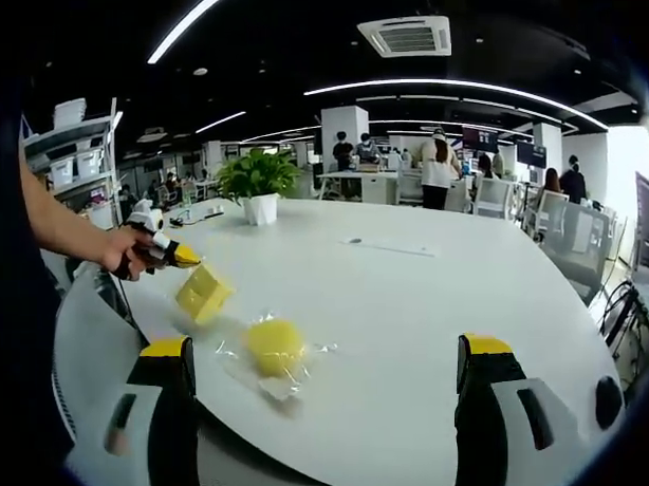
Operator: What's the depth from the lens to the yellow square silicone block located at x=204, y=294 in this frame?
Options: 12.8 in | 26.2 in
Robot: 12.8 in
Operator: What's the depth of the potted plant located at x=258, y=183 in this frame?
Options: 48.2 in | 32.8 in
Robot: 32.8 in
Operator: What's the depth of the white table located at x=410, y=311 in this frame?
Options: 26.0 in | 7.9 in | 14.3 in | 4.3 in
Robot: 14.3 in
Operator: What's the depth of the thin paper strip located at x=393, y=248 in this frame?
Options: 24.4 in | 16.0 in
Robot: 24.4 in
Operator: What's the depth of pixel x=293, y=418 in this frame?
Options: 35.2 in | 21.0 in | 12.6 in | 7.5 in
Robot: 7.5 in
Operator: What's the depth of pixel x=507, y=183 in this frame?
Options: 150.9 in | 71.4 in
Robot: 71.4 in
